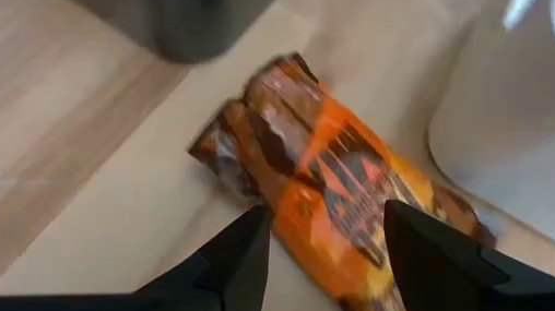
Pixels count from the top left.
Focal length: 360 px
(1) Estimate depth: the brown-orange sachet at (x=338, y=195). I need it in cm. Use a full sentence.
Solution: The camera is separated from the brown-orange sachet at (x=338, y=195) by 13.2 centimeters.
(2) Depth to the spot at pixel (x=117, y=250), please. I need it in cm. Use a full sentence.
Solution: Looking through the camera, the spot at pixel (x=117, y=250) is about 13.3 centimeters away.
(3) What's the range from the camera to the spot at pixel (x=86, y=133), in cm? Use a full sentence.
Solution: Relative to the camera, the spot at pixel (x=86, y=133) sits at a depth of 14.7 centimeters.
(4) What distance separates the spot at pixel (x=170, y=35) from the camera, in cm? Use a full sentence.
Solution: The camera sees the spot at pixel (x=170, y=35) at a depth of 15.3 centimeters.
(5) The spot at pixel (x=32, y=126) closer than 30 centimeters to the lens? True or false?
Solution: true
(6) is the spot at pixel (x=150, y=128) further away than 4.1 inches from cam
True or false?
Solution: true
